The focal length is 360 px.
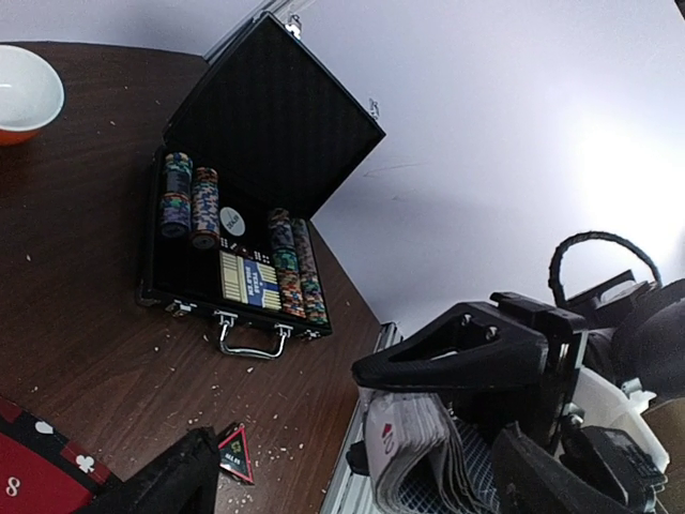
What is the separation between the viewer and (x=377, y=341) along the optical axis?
72.7 centimetres

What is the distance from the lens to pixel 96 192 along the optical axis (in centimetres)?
31.5

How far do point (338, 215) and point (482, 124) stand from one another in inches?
13.65

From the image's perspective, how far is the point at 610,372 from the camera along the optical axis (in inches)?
6.33

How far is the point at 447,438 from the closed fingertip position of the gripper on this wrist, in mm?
31

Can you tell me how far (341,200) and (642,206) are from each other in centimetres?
64.3

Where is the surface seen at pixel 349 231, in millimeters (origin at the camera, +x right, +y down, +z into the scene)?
(-8, -75, 760)

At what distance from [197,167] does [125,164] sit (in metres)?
0.098

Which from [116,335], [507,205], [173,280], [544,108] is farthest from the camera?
[507,205]

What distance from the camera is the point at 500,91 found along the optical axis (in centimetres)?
58.1

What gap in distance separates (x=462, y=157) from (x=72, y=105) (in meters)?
0.643

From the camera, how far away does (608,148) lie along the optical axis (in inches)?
21.82

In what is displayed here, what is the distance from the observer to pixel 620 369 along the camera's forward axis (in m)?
0.164

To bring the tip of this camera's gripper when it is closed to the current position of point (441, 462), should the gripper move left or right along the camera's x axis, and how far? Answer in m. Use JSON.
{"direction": "right", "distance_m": 0.028}

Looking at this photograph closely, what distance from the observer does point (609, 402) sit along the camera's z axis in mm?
119

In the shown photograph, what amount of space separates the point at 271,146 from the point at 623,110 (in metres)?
0.652

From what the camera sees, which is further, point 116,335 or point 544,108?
point 544,108

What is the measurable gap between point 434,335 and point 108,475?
270mm

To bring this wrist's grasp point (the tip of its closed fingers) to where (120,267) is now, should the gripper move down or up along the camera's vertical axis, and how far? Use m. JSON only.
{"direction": "up", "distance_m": 0.053}

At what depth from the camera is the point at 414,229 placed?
72.6 cm

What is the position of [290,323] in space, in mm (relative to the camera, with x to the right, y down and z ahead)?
(-81, 73, 459)

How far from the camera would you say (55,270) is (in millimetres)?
245

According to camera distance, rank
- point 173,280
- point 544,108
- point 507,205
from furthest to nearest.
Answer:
point 507,205, point 544,108, point 173,280

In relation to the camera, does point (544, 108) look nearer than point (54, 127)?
No

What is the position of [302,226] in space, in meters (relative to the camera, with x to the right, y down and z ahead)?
(-0.083, -0.067, 0.581)

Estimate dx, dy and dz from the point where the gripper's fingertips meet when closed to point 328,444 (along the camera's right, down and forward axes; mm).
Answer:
(-35, 190, 358)
